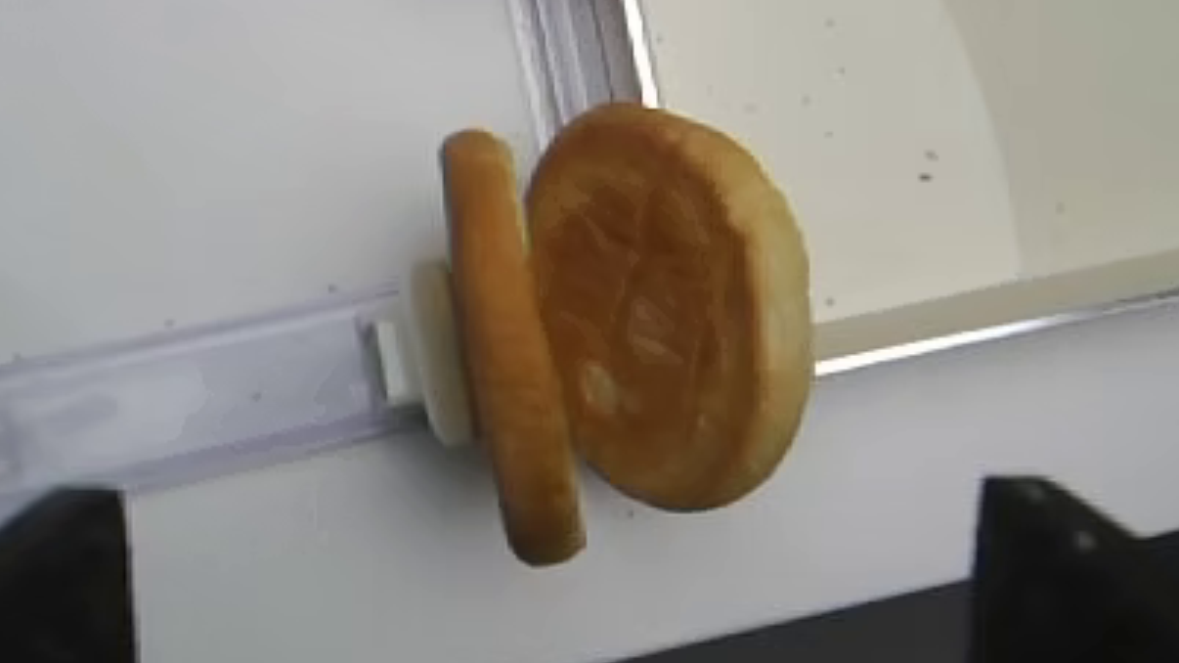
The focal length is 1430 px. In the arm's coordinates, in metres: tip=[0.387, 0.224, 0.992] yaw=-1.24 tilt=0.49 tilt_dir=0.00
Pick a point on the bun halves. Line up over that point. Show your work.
Bun halves: pixel (629, 324)
Going straight down, the gripper lands at: (373, 453)
Offset right in the image ≈ 0.051 m
Offset up in the image ≈ 0.029 m
Image right, in the arm's axes = (cos(yaw), sin(yaw)) = (cos(-1.24), sin(-1.24)) = (0.325, -0.946)
Image up, in the arm's axes = (-sin(yaw), cos(yaw)) = (0.946, 0.325)
Move = offset right × image right + offset up × image up = 0.051 × (0.325, -0.946) + 0.029 × (0.946, 0.325) = (0.044, -0.039) m
Target = tip + move = (0.387, 0.224) + (0.044, -0.039) = (0.431, 0.185) m
Distance to move = √(0.044² + (-0.039)²) = 0.059 m
Already lined up (within 0.02 m)? 0.059 ≥ 0.02, so no
